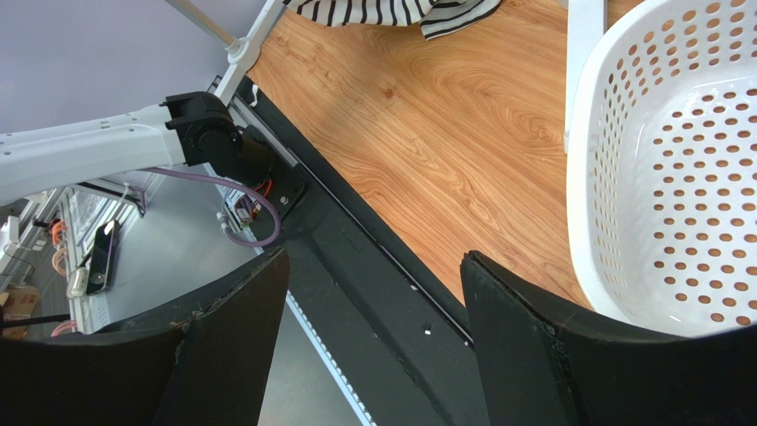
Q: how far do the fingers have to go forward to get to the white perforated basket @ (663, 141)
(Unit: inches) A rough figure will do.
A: Roughly 6 inches.
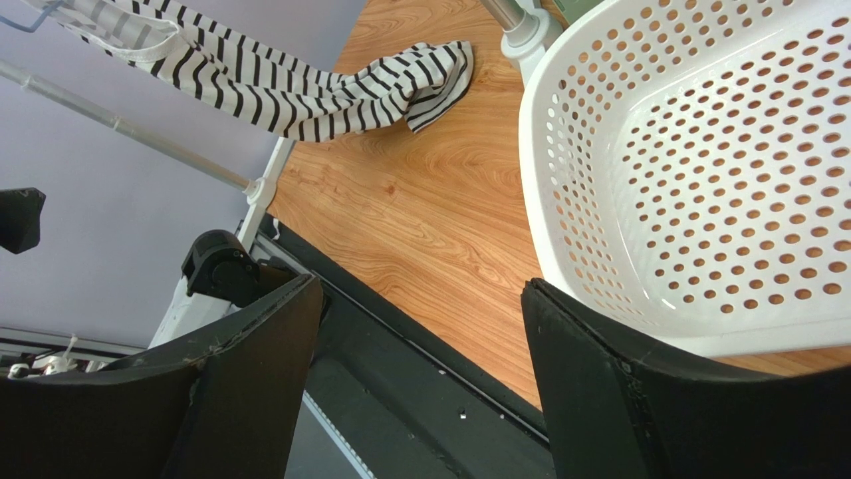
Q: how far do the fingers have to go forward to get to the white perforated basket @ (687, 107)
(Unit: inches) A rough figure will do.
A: Roughly 8 inches.
